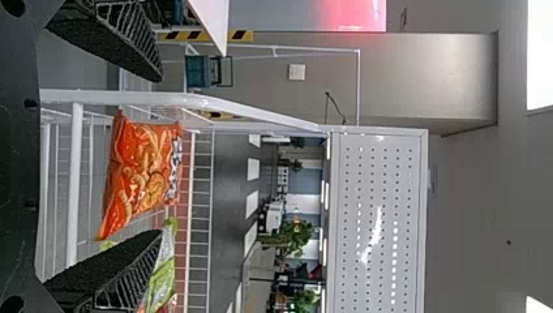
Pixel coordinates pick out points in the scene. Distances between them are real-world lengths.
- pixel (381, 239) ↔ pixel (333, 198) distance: 12.8 centimetres
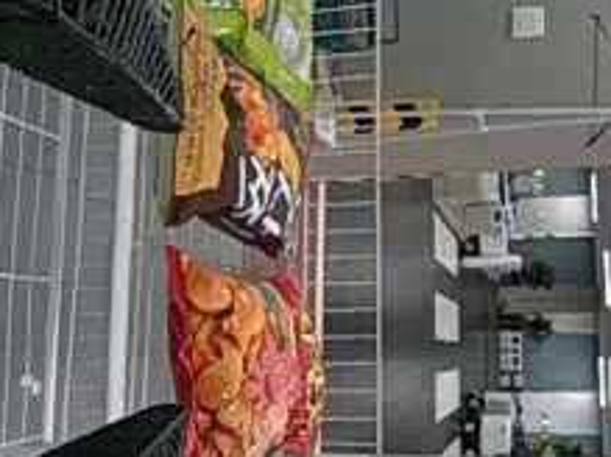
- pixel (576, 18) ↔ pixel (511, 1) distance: 25.6 centimetres
